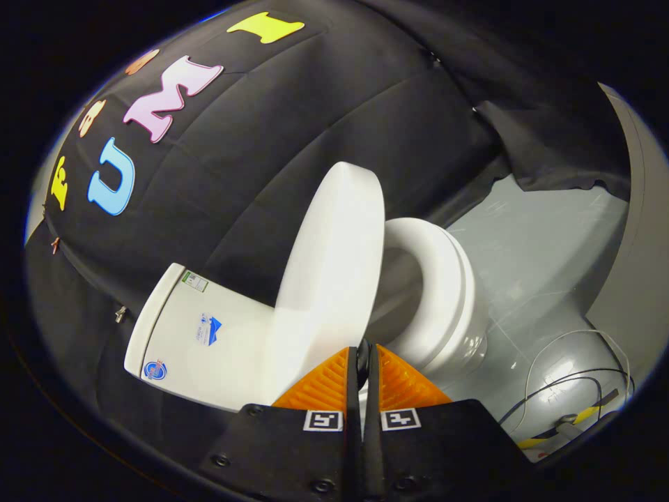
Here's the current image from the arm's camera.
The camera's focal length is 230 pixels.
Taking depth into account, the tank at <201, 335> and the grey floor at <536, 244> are 101.3 centimeters apart.
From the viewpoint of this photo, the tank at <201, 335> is 41.3 centimeters away.
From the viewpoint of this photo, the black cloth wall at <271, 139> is 61.8 centimeters away.
